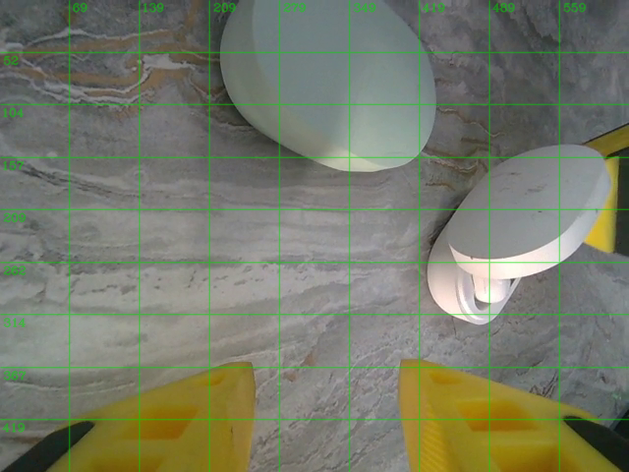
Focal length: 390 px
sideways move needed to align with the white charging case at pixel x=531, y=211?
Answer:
Right: 6.1 centimetres
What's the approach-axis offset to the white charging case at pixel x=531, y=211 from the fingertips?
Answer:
3.7 centimetres
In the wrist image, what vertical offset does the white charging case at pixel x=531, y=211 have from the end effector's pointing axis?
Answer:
Up: 2.9 centimetres
